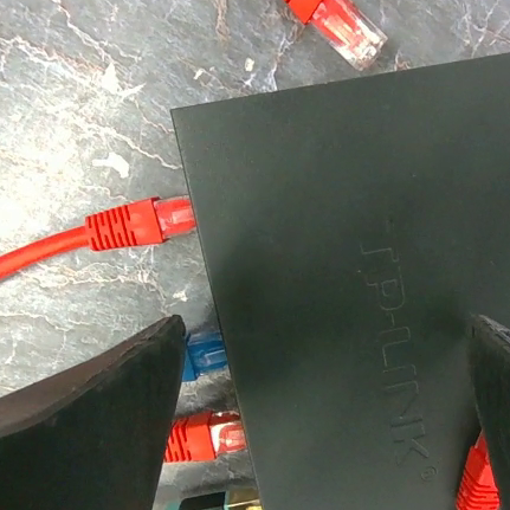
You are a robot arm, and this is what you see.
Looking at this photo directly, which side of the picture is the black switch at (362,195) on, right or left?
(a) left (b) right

(b) right

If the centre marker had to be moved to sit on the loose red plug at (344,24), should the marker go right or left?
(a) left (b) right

(b) right

